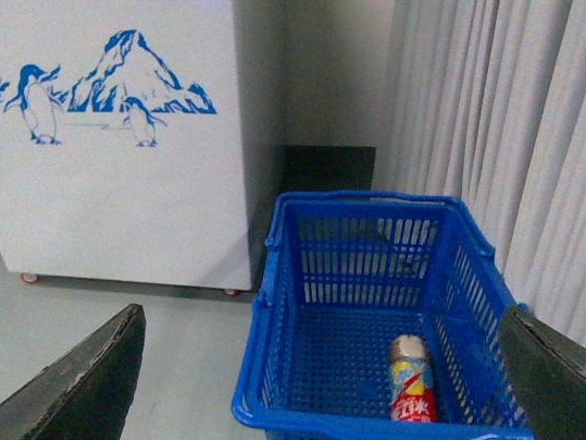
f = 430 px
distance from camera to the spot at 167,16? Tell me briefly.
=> Along the camera's viewing axis, the spot at 167,16 is 59.1 cm out.
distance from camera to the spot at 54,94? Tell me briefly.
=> Along the camera's viewing axis, the spot at 54,94 is 64.1 cm out.
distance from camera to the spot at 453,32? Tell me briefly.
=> Along the camera's viewing axis, the spot at 453,32 is 66.9 cm out.
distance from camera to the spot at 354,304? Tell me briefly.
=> Along the camera's viewing axis, the spot at 354,304 is 81.8 cm out.
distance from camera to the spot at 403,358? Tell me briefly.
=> Along the camera's viewing axis, the spot at 403,358 is 68.9 cm out.
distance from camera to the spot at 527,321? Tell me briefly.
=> Along the camera's viewing axis, the spot at 527,321 is 9.1 cm out.
